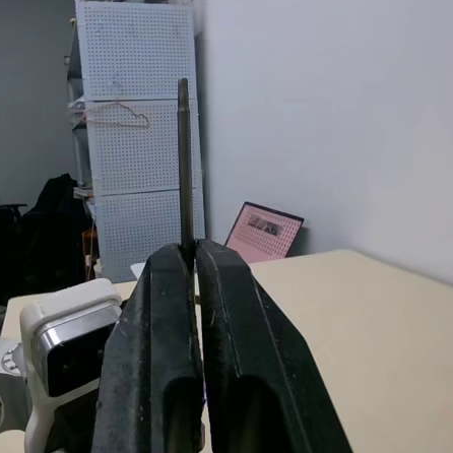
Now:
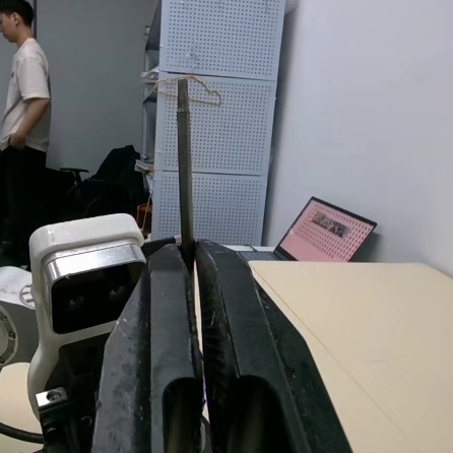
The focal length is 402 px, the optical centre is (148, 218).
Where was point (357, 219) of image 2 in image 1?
[286, 217]
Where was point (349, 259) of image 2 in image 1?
[286, 254]
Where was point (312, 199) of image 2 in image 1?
[245, 204]
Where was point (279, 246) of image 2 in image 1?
hidden
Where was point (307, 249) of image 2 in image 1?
[248, 250]
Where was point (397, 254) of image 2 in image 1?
[325, 244]
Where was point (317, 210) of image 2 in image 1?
[251, 214]
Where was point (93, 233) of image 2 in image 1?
moved
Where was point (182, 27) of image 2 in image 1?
[101, 58]
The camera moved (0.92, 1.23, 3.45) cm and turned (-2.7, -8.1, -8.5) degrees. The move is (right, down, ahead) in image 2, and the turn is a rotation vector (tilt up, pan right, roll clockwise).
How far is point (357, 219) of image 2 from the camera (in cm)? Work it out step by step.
In image 1: (286, 217)
Lens distortion: small
Without the rotation = (286, 217) rotated by (2.7, 8.1, 8.5) degrees = (353, 224)
Shift in y = 224 − 219 = 5 px, too small to triangulate
Estimated depth ≈ 105.1 cm
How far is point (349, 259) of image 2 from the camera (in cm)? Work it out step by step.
In image 1: (286, 254)
Lens distortion: small
Without the rotation = (286, 254) rotated by (2.7, 8.1, 8.5) degrees = (346, 262)
Shift in x = 346 − 349 = -3 px, too small to triangulate
Estimated depth ≈ 102.0 cm
